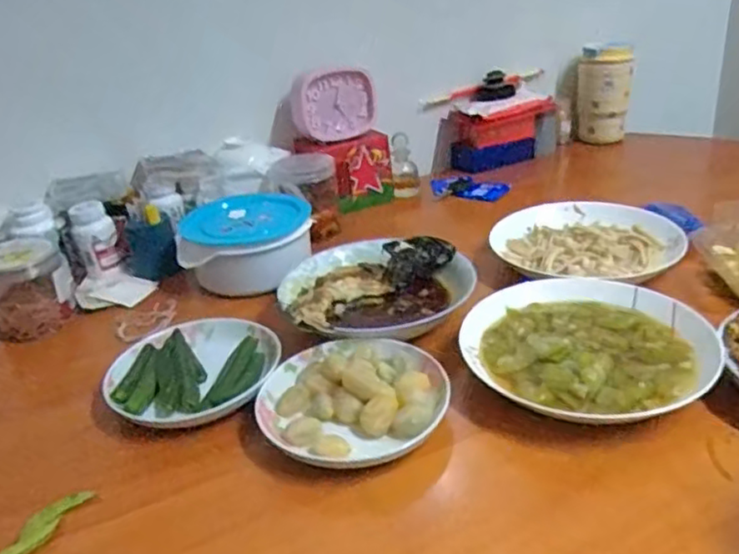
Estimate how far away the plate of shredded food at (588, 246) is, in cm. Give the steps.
Edge pixels: (488, 236), (689, 245)
Real size ≈ 23.3 cm
Size in pixels = √((689 - 488)² + (245 - 236)²) = 201 px
Focal length ≈ 650 px
Distance = focal length × real size / size in pixels = 650 × 23.3 / 201 = 75.3 cm
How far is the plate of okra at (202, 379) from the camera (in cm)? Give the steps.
Edge pixels: (103, 398), (281, 343)
Real size ≈ 17.3 cm
Size in pixels = √((281 - 103)² + (398 - 343)²) = 186 px
Distance = focal length × real size / size in pixels = 650 × 17.3 / 186 = 60.5 cm
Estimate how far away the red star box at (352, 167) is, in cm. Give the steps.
Edge pixels: (294, 152), (390, 152)
Real size ≈ 15.1 cm
Size in pixels = 390 - 294 = 96 px
Distance = focal length × real size / size in pixels = 650 × 15.1 / 96 = 102.2 cm
